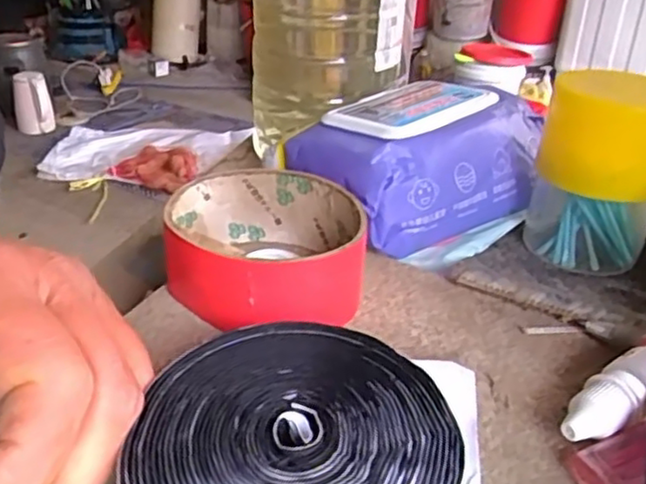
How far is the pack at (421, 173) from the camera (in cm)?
36.9
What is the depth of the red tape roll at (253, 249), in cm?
29.3
